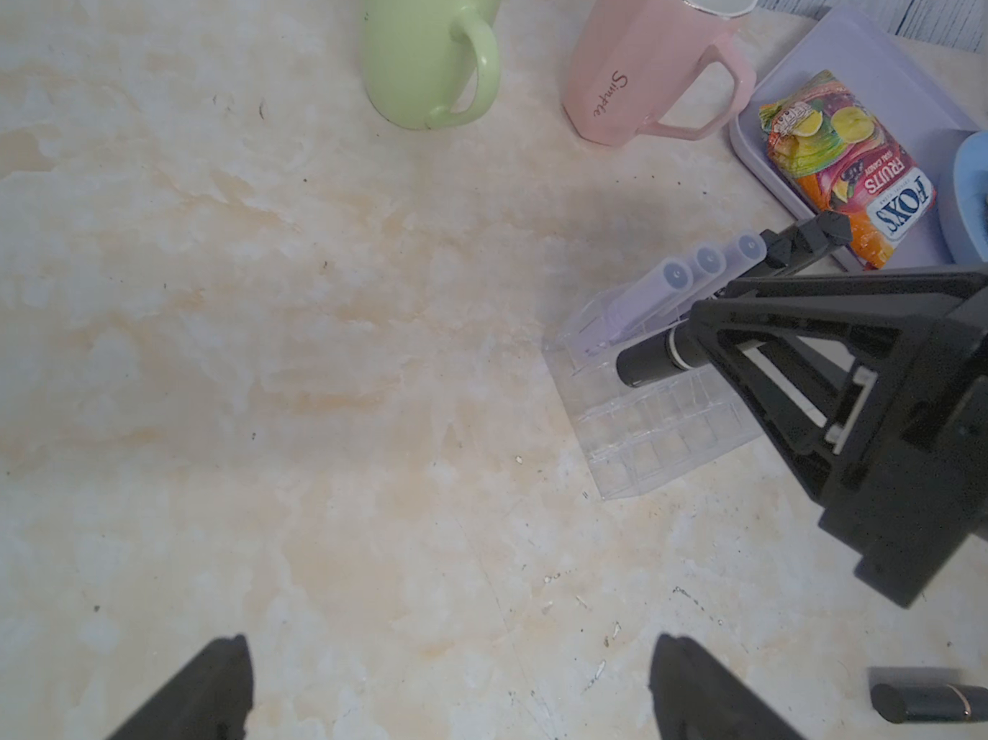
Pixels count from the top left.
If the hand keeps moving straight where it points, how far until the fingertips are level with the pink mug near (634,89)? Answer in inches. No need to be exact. 11 in
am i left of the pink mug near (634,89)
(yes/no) yes
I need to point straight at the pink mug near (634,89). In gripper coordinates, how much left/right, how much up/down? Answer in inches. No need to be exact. right: 5 in, up: 4 in
